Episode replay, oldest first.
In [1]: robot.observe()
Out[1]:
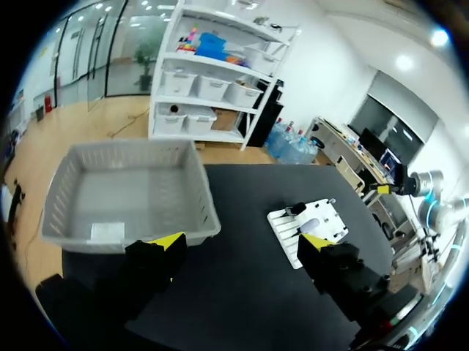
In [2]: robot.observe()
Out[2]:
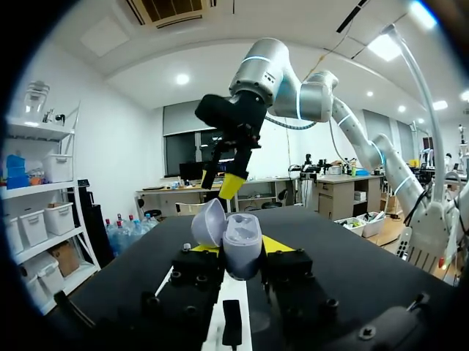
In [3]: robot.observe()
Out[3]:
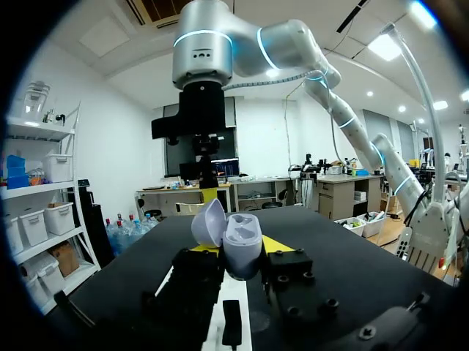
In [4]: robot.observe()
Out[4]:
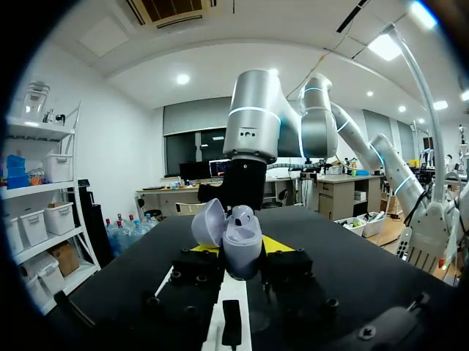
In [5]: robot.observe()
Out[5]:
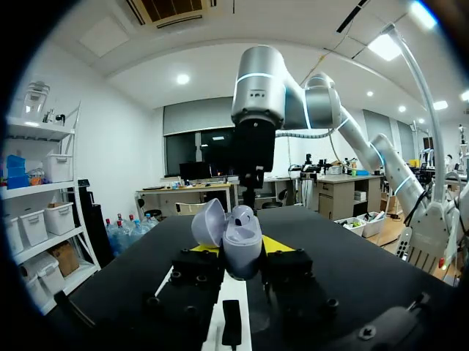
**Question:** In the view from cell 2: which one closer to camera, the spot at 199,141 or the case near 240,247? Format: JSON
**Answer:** {"result": "case near 240,247"}

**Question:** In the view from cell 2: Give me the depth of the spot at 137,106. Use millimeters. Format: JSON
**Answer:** {"result_mm": 2203}

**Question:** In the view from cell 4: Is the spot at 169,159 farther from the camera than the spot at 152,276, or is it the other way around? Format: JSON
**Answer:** {"result": "spot at 169,159"}

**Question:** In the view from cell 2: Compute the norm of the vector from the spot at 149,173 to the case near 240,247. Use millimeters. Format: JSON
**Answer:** {"result_mm": 3225}

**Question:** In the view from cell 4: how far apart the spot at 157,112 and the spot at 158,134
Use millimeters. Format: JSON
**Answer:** {"result_mm": 536}

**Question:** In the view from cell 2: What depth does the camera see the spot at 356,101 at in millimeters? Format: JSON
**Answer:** {"result_mm": 2507}

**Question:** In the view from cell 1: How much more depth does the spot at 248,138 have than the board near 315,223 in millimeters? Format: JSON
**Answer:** {"result_mm": 1553}

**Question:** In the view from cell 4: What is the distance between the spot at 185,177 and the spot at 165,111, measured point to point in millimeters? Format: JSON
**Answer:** {"result_mm": 1669}

